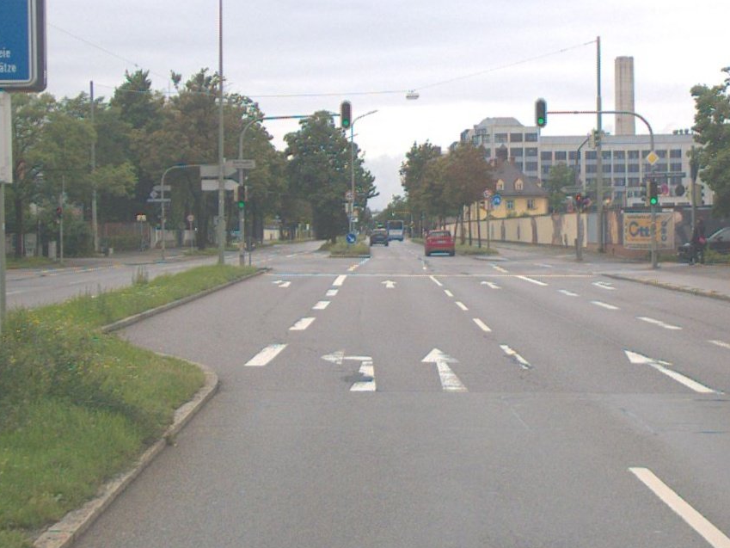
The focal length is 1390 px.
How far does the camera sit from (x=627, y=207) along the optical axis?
7038cm

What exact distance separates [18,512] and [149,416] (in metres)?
2.91

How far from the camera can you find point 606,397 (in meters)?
13.1

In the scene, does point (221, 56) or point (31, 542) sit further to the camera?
point (221, 56)

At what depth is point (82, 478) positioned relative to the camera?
780 centimetres

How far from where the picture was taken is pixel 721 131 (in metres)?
53.6

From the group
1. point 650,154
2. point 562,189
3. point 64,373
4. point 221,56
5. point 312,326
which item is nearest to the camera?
point 64,373

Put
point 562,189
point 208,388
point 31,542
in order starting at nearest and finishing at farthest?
point 31,542 < point 208,388 < point 562,189

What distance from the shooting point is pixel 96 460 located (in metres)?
8.37

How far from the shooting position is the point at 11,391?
9.61 meters

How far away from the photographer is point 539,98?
52206 mm

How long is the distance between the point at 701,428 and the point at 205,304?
1959 cm

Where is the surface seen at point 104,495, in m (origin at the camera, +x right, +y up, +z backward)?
(-1.45, -1.17, -7.80)

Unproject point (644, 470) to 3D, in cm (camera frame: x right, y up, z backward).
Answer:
(183, -123, -912)

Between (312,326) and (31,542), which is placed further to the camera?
(312,326)

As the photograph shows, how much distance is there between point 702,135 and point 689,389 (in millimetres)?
41452

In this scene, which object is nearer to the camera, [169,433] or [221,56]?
[169,433]

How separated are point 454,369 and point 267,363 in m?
2.32

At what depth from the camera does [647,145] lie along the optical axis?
51892mm

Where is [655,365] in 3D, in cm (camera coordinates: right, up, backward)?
(343, -102, -1634)

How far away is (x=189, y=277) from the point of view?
3744 centimetres

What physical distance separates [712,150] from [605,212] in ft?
73.0

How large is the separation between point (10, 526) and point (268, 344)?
1232 centimetres
